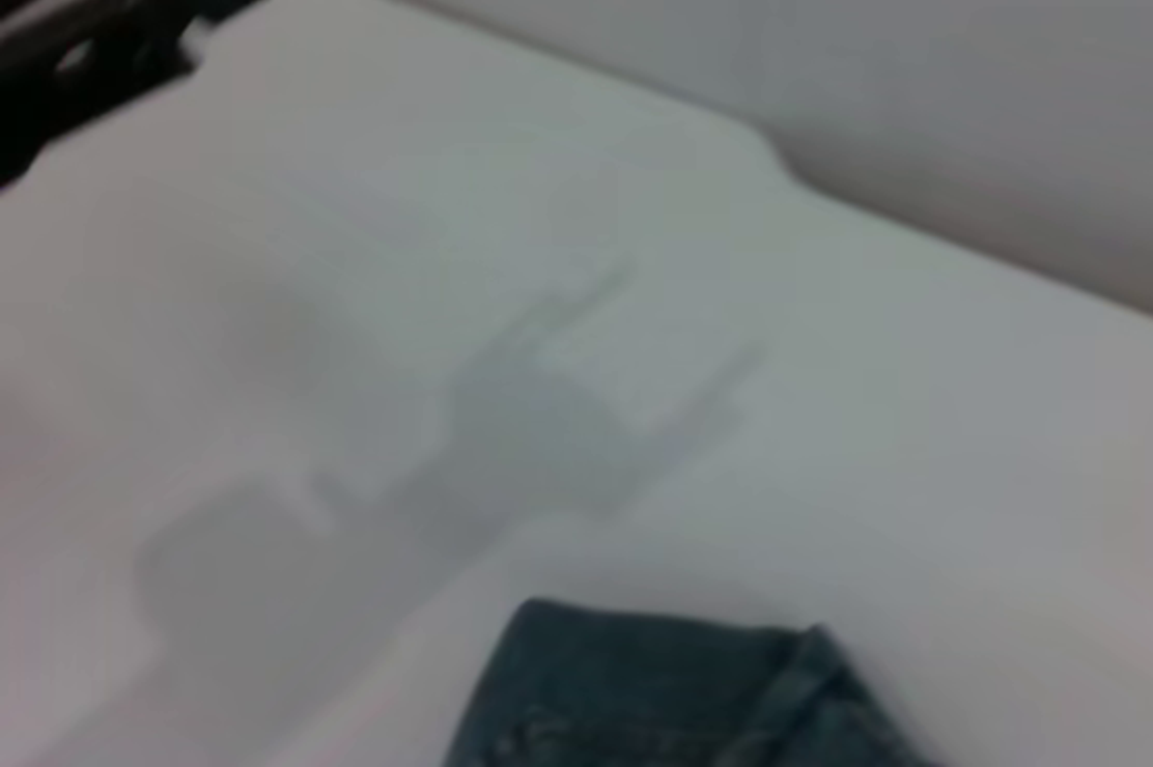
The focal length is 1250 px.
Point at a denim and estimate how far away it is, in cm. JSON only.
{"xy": [583, 689], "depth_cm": 34.6}
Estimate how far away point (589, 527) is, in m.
0.403
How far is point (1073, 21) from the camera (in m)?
0.391
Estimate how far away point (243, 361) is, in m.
0.487
